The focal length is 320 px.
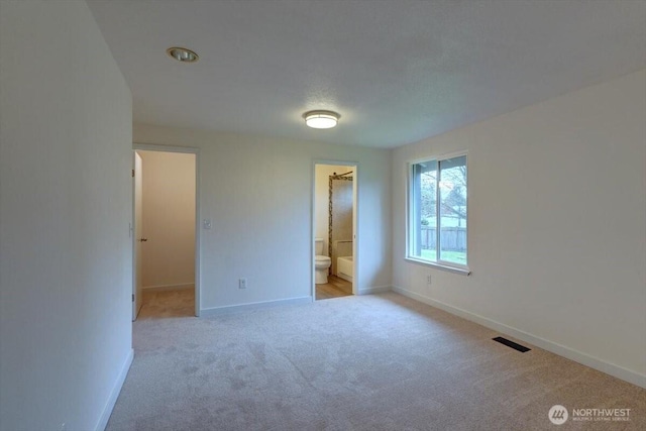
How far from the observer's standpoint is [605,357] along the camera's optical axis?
8.41ft

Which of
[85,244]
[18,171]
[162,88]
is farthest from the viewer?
[162,88]

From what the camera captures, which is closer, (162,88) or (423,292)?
(162,88)

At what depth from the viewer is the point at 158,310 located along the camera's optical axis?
13.7 ft

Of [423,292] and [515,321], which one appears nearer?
[515,321]

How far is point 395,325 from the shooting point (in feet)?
11.8

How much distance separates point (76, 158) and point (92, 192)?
1.01 feet

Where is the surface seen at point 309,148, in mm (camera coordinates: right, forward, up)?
(-198, 4598, 968)

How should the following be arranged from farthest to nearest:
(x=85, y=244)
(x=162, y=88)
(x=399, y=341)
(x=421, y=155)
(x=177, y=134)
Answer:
1. (x=421, y=155)
2. (x=177, y=134)
3. (x=399, y=341)
4. (x=162, y=88)
5. (x=85, y=244)

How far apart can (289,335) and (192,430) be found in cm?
151

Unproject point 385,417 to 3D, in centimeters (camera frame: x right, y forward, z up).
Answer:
(39, 200, -128)

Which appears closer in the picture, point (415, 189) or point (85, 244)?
point (85, 244)

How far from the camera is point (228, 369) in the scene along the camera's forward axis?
8.52 feet

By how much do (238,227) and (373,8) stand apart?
3.12 metres

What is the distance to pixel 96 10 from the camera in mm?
1662

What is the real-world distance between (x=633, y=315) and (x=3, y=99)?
3.76 metres

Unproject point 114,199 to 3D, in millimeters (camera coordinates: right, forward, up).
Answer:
(-1470, 2232, 114)

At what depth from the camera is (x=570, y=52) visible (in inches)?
82.0

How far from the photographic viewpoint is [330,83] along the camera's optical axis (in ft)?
8.42

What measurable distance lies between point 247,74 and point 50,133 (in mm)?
1485

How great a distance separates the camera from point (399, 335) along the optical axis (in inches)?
131

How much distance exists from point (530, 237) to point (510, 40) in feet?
6.45

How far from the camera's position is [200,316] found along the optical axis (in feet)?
12.8
